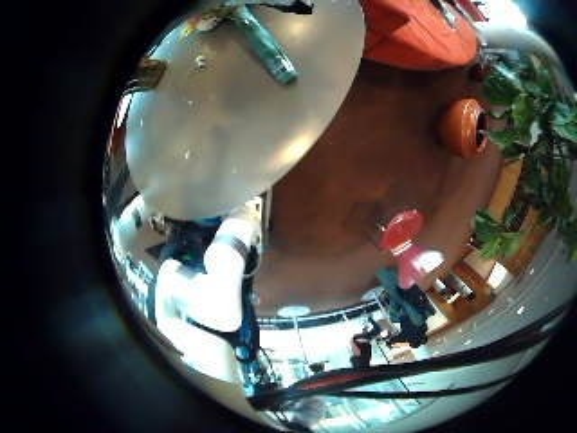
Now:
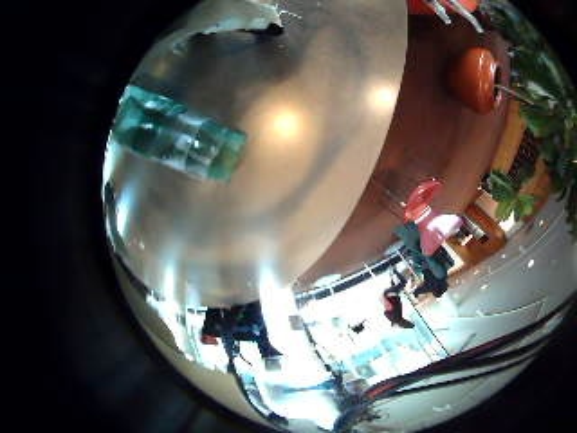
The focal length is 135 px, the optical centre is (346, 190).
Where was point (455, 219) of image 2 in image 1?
[437, 257]
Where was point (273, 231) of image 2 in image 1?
[281, 120]
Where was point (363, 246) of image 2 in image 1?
[339, 281]
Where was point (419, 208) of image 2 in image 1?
[399, 241]
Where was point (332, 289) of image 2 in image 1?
[297, 324]
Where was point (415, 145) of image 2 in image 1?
[402, 183]
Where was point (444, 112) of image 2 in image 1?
[432, 159]
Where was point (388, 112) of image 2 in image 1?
[343, 88]
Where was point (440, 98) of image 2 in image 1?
[429, 145]
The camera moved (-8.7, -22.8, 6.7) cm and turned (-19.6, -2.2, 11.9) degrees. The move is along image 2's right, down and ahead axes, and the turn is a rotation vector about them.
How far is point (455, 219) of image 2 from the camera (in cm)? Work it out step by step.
Match in image 1: (437, 257)
Lens distortion: too large to triangulate
Depth by eye ≈ 106.2 cm
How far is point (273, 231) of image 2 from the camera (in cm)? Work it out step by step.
Match in image 1: (281, 120)
Lens distortion: too large to triangulate
Depth by eye ≈ 12.1 cm
